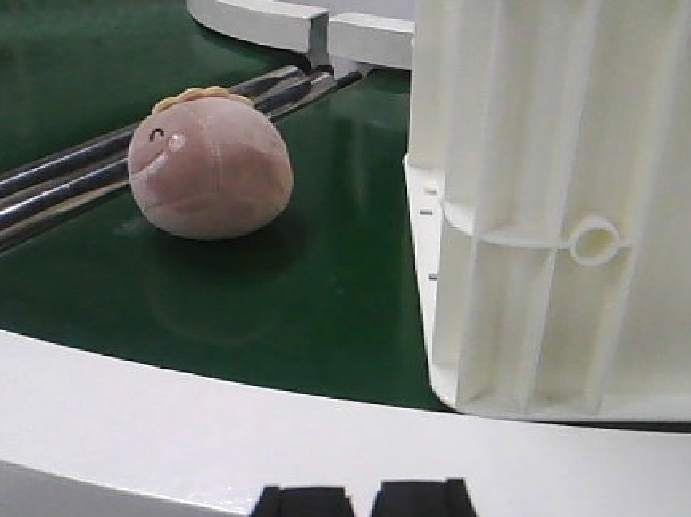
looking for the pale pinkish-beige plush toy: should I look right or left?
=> left
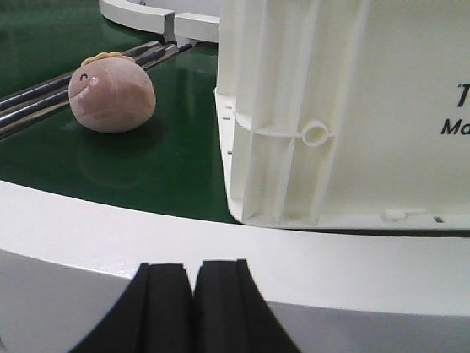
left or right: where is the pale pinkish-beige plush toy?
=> left
